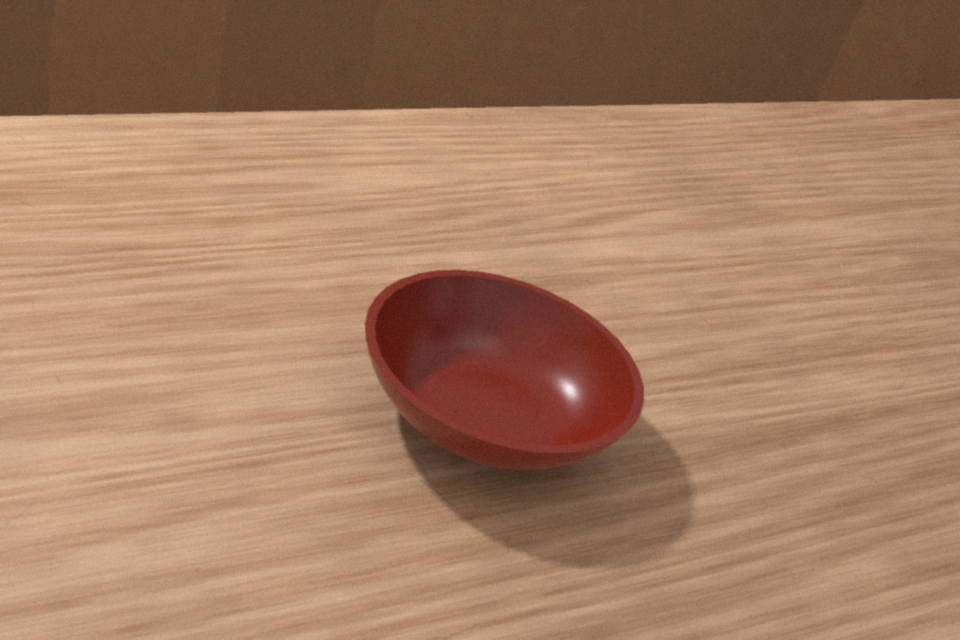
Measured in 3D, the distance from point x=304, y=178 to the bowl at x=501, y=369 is 115 millimetres.
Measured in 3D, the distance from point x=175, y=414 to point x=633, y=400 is 130 millimetres.
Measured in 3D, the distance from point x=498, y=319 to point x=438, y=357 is 24 millimetres.
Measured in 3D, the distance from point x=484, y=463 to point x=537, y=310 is 70 millimetres.
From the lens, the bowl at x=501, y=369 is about 487 millimetres away.
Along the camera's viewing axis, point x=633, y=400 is 459 millimetres out.
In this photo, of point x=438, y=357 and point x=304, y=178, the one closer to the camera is point x=438, y=357.
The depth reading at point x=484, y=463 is 440 millimetres.
